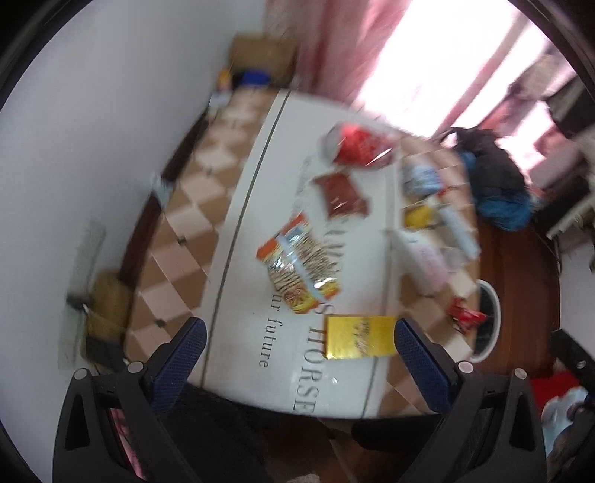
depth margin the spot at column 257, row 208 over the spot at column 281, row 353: 5.1 cm
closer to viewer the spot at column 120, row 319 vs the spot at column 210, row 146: the spot at column 210, row 146
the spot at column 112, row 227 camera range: 47.2 cm
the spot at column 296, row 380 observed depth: 24.6 cm
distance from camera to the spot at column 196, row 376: 23.0 cm
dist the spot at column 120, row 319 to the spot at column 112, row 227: 25.7 cm
